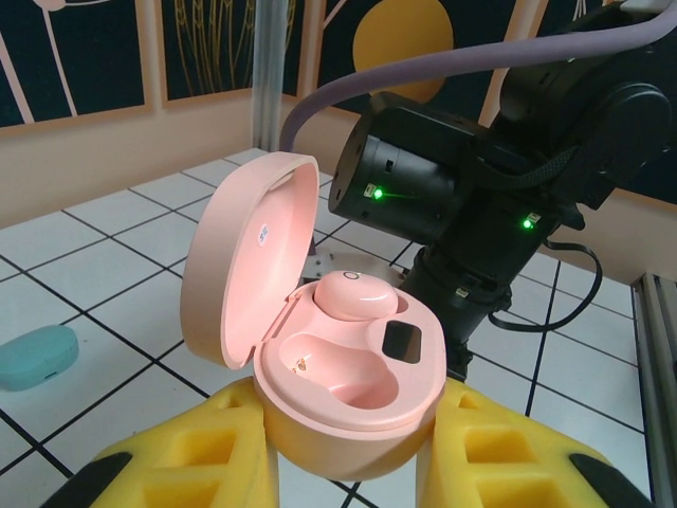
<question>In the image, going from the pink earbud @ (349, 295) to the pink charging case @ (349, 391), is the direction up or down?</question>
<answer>down</answer>
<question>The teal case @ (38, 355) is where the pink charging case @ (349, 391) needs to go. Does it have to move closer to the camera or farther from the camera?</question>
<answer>farther</answer>
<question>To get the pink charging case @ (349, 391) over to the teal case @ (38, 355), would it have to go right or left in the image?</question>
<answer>left</answer>
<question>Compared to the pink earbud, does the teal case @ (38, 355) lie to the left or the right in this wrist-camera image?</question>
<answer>left</answer>
